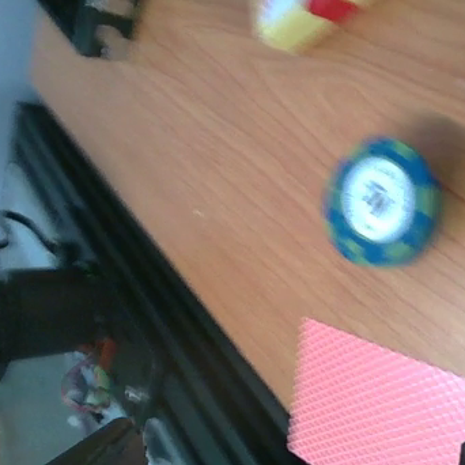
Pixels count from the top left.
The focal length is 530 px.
> Is the blue-edged chip out of reach for the gripper fingertips if they can only go 50 millimetres in a straight line? True or false?
True
> which way from the red card are the jaws in the image, right or left?
left
> Down or up: in the picture, where is the blue-edged chip compared with the red card?
up
